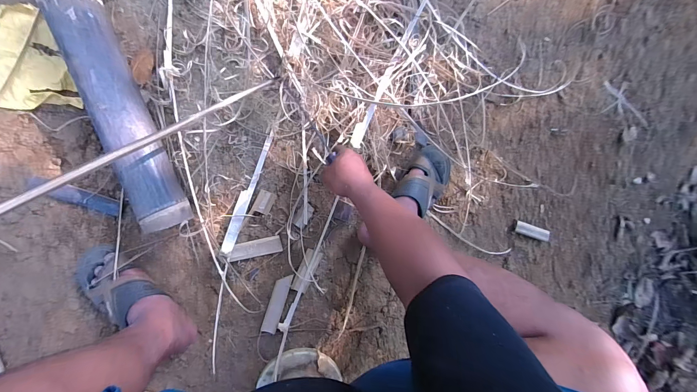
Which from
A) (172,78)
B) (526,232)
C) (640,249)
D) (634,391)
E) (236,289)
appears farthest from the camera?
(640,249)

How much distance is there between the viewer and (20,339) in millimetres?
621

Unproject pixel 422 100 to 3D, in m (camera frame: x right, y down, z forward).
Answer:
(0.168, -0.217, 0.678)

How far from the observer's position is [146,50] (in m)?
0.598

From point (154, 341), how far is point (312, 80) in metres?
0.572

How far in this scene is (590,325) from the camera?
36.8cm

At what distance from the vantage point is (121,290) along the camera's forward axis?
0.597 meters

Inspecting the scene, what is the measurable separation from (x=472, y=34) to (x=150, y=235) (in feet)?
2.801

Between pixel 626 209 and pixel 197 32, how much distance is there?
4.035 feet

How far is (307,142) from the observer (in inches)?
26.30

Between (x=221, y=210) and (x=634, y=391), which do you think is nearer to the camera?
(x=634, y=391)

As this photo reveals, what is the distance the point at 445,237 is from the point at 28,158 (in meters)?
0.907

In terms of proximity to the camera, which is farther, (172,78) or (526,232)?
(526,232)

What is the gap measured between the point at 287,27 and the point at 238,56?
0.119 metres

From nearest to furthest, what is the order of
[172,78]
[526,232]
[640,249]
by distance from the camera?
[172,78] < [526,232] < [640,249]

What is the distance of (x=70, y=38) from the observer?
1.652ft

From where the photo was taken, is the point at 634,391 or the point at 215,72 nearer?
the point at 634,391

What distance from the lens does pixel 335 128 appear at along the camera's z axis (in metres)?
0.660

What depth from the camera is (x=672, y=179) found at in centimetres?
94.1

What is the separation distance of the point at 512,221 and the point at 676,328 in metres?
0.831

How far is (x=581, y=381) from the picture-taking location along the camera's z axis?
0.329 m

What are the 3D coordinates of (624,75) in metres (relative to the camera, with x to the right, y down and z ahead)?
(0.750, -0.327, 0.812)

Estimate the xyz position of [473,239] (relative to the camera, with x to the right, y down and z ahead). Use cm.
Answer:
(31.7, 11.0, 76.0)
